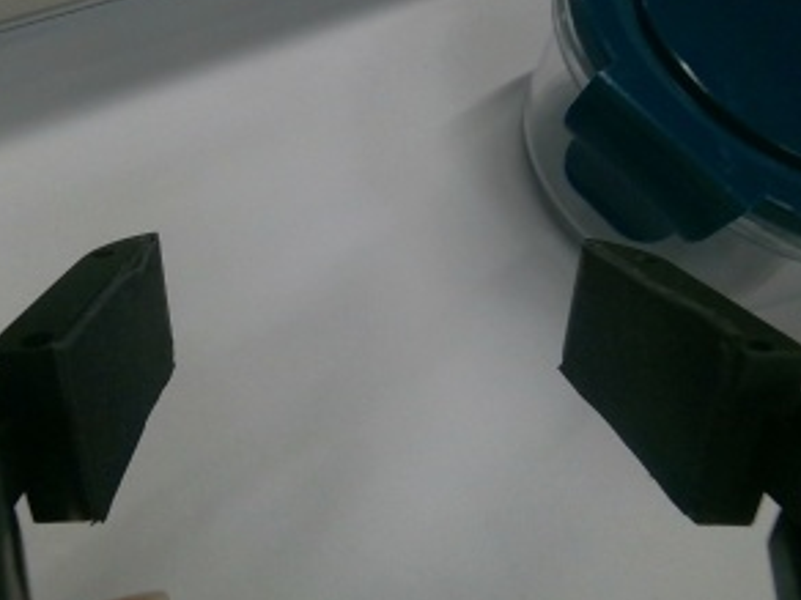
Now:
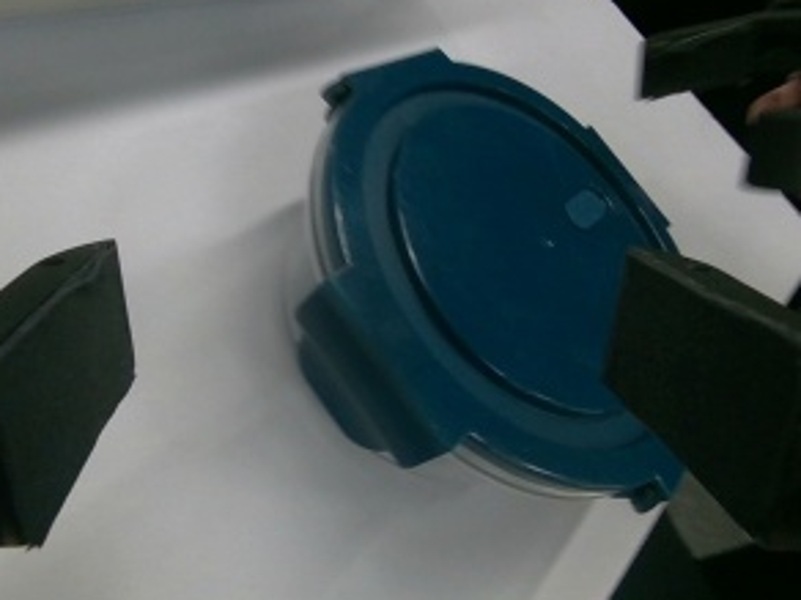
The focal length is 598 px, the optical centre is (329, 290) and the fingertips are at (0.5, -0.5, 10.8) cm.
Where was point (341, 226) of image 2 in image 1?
[599, 29]
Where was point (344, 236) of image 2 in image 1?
[603, 37]
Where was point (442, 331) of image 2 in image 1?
[713, 122]
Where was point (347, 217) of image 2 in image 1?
[602, 23]
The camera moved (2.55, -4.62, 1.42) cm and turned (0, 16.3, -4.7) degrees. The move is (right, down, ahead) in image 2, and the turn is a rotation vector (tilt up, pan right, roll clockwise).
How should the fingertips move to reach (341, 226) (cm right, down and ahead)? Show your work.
Match in image 1: (599, 29)
Lens distortion: small
Corrected for the turn = (599, 29) rotated by (0, -16.3, 4.7) degrees = (431, 65)
Disparity in y = 65 − 226 = -161 px
Pixels from centre = 65 − 290 = -225 px
Depth = (focal length × move down − pixels from centre × move ahead) ÷ disparity = (598 × (-4.62) − (-225) × 1.42) ÷ (-161) = (-2762.76 − (-319.5)) ÷ (-161) = -2443.26 ÷ (-161) = 15.2 cm
Right of the camera = (x − centre x) × depth ÷ focal length = (341 − 329) × 15.2 ÷ 598 = 0.3 cm
Down from the camera = (y − centre y) × depth ÷ focal length = (226 − 290) × 15.2 ÷ 598 = -1.6 cm
Offset = (right, down, depth) − fingertips = (0.3, -1.6, 15.2) − (0.5, -0.5, 10.8) = (-0.2, -1.1, 4.4) cm
Is that point where the fingertips would close? no
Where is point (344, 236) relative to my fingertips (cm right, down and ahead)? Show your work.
Match in image 1: (603, 37)
Lens distortion: small
Corrected for the turn = (603, 37) rotated by (0, -16.3, 4.7) degrees = (434, 73)
Disparity in y = 73 − 236 = -163 px
Pixels from centre = 73 − 290 = -217 px
Depth = (focal length × move down − pixels from centre × move ahead) ÷ disparity = (598 × (-4.62) − (-217) × 1.42) ÷ (-163) = (-2762.76 − (-308.14)) ÷ (-163) = -2454.62 ÷ (-163) = 15.1 cm
Right of the camera = (x − centre x) × depth ÷ focal length = (344 − 329) × 15.1 ÷ 598 = 0.4 cm
Down from the camera = (y − centre y) × depth ÷ focal length = (236 − 290) × 15.1 ÷ 598 = -1.4 cm
Offset = (right, down, depth) − fingertips = (0.4, -1.4, 15.1) − (0.5, -0.5, 10.8) = (-0.1, -0.9, 4.3) cm
Is that point where the fingertips would close? no
